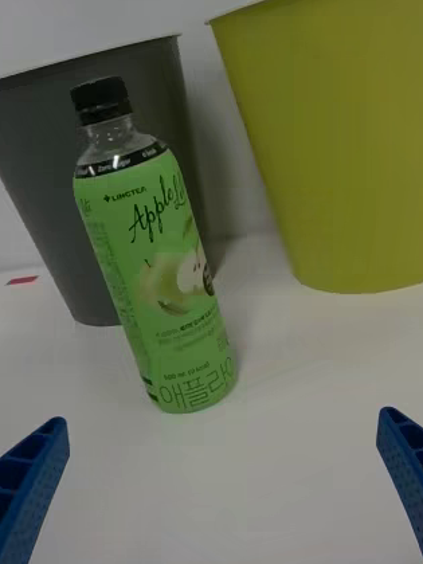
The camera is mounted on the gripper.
I'd like to know the distance between pixel x=212, y=356 and pixel x=324, y=355. Measure in inches. Leave out the unit. 3.3
How much distance separates the camera from pixel x=324, y=355? Measure in inches. Leave out the unit. 14.4
Identify whichever of pixel x=20, y=547 and pixel x=290, y=212 lies farther from the camera. pixel x=290, y=212
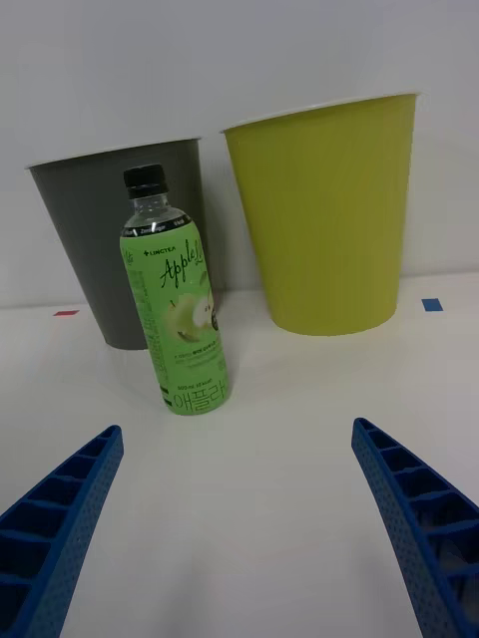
I'd like to know the distance between pixel x=115, y=39 and pixel x=159, y=544. Measure in inches. Leave out the unit. 23.0
How much distance separates the camera from pixel x=159, y=544? Measure in inches. Leave out the unit. 9.3
Identify whichever of pixel x=351, y=305 and pixel x=67, y=346 lies farther from the camera. pixel x=67, y=346
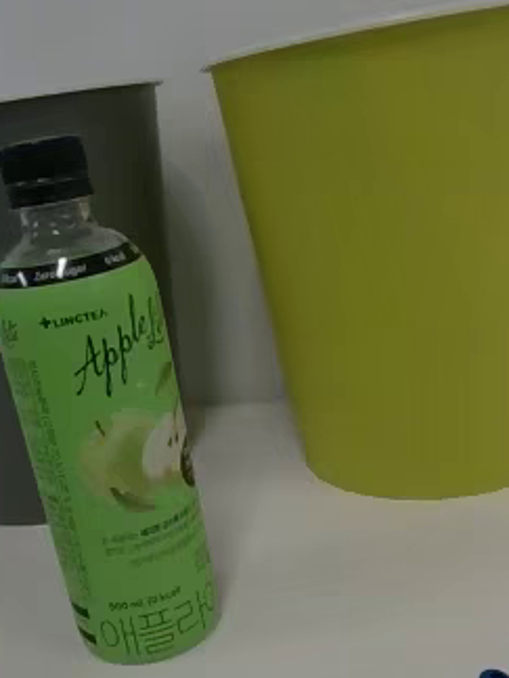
I'd like to know the distance between pixel x=78, y=72 and pixel x=183, y=641. Measure in inches. Leave out the unit. 15.7
How much distance separates the camera from pixel x=273, y=545? Measure in inches. Leave out the unit. 16.2
Identify whichever of pixel x=78, y=72 and pixel x=183, y=641 lies farther from the camera. pixel x=78, y=72
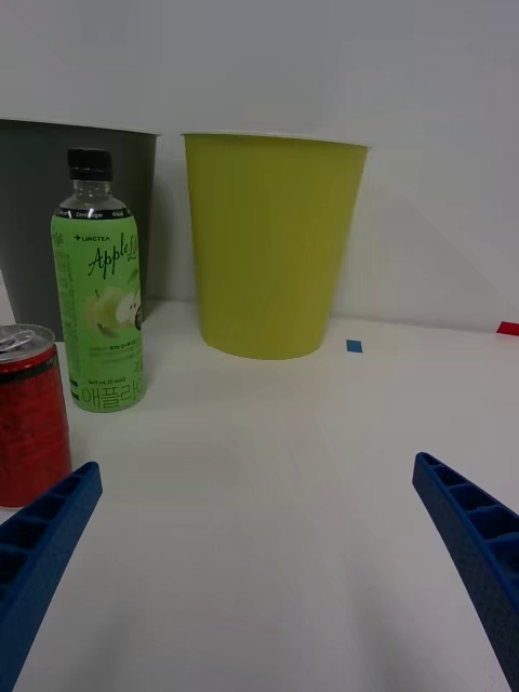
I'd like to know the distance between pixel x=320, y=536 and pixel x=213, y=112. Measure in inches. Leave out the unit. 20.0
How much distance separates the camera from pixel x=401, y=455? Measure in inches. Leave out the unit. 13.5
Identify whichever of pixel x=447, y=229 and pixel x=320, y=536 lies farther from the camera. pixel x=447, y=229
